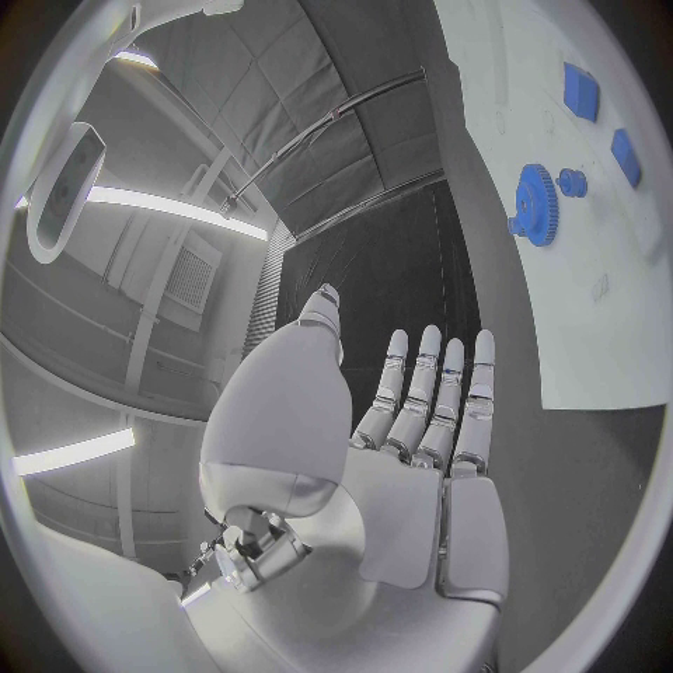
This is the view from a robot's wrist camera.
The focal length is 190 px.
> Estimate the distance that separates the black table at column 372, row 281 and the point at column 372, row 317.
Estimated: 14.9 cm.
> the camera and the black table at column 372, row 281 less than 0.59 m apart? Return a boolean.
false
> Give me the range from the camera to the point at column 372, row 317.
Roughly 86.7 cm from the viewpoint.
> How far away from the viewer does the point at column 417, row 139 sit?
Looks like 77.6 cm.
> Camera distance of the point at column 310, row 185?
The depth is 109.6 cm.
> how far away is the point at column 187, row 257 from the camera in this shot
Estimated at 150.7 cm.
